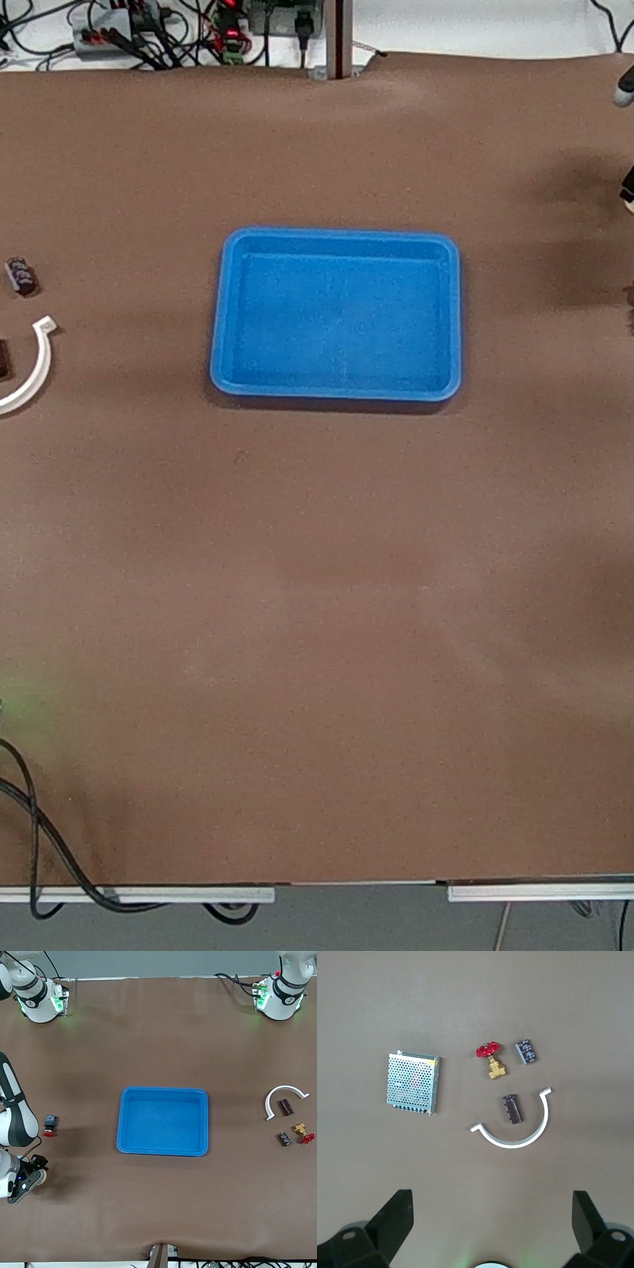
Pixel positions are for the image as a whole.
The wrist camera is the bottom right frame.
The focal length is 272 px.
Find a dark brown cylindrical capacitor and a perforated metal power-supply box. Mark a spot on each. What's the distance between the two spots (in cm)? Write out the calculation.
Dark brown cylindrical capacitor: pixel (512, 1107), depth ≈ 59.4 cm
Perforated metal power-supply box: pixel (412, 1082), depth ≈ 58.3 cm
Gap in the image plane ≈ 22.2 cm
Depth gap = 59.4 - 58.3 = 1.1 cm
Distance = sqrt(gap in the image plane^2 + depth gap^2) = sqrt(22.2^2 + 1.1^2) = 22.2 cm
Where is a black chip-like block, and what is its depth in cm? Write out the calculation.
Location: (525, 1050)
Edge pixels: (521, 1040), (530, 1063)
Span in the image = sqrt((530 - 521)^2 + (1063 - 1040)^2) = 25 px
Actual span ≈ 5.1 cm
Depth = focal length * actual span / span in the image = 272 * 5.1 / 25 = 55.5 cm
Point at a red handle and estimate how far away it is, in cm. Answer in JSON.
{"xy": [487, 1050], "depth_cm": 55.6}
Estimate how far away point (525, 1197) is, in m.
0.662
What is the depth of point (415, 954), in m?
0.562
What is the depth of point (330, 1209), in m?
0.700
